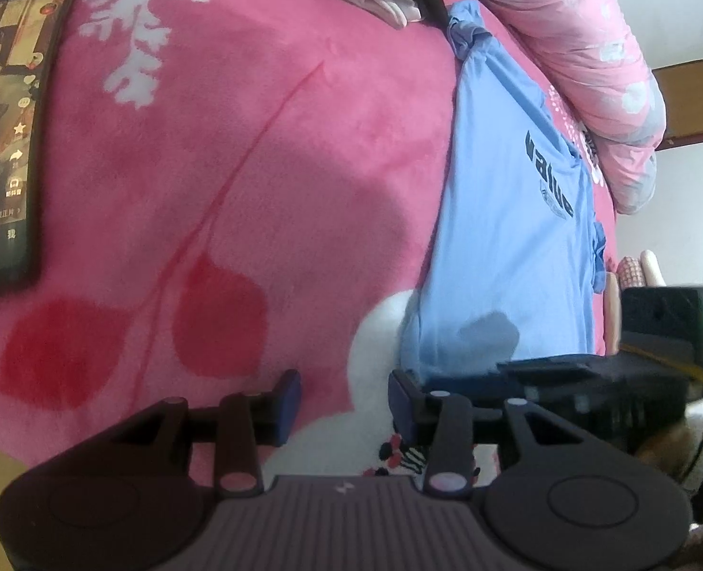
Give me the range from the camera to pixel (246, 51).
16.3 centimetres
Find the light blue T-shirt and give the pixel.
(507, 217)
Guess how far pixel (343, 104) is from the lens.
20.5 centimetres
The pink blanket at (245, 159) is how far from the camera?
15.8 centimetres
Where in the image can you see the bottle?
Not in frame
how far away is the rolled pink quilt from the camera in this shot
47.4 centimetres
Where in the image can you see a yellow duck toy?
Not in this picture
